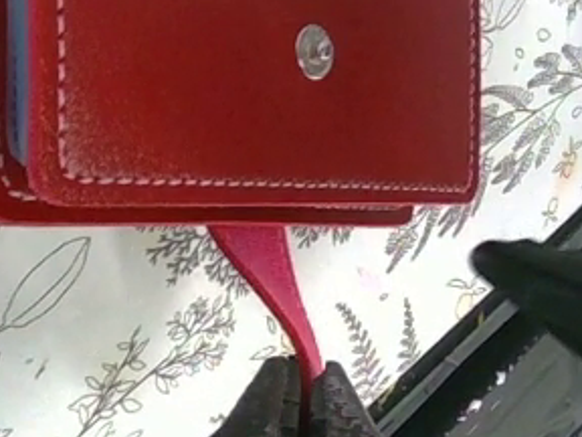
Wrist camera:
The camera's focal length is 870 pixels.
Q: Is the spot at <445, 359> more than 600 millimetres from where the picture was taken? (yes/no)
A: no
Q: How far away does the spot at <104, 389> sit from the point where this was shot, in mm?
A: about 165 millimetres
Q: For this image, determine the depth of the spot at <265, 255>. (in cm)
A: about 15.7 centimetres
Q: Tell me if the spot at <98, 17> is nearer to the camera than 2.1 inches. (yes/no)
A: no
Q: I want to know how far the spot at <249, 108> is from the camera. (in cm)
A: about 13.4 centimetres
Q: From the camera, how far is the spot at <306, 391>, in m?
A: about 0.125 metres
